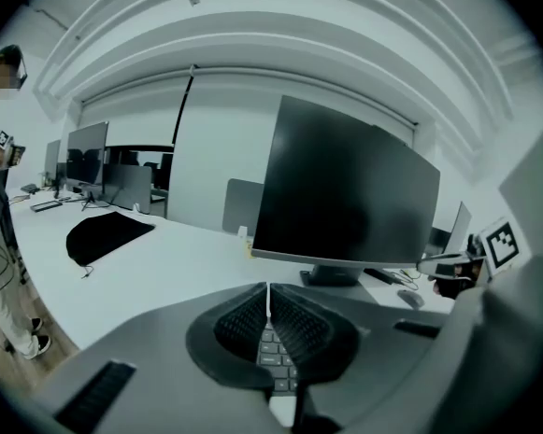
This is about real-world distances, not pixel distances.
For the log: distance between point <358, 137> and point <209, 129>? Approx. 861 mm.
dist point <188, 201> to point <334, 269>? Approx. 903 mm.
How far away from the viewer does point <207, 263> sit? Approx. 389 mm.
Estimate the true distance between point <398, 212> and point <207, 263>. Approx. 538 mm.
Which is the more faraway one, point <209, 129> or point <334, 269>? Point <209, 129>.
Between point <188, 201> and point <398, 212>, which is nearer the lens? Point <398, 212>.
